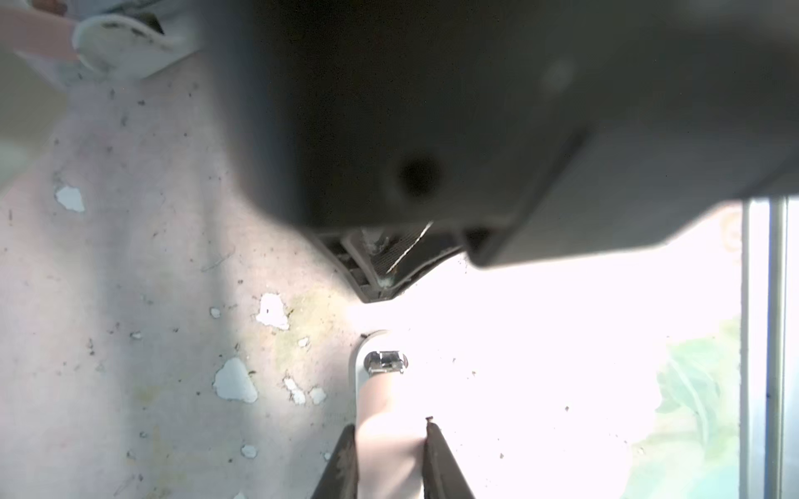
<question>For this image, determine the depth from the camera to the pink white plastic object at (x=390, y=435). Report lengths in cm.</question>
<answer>8.0 cm.</answer>
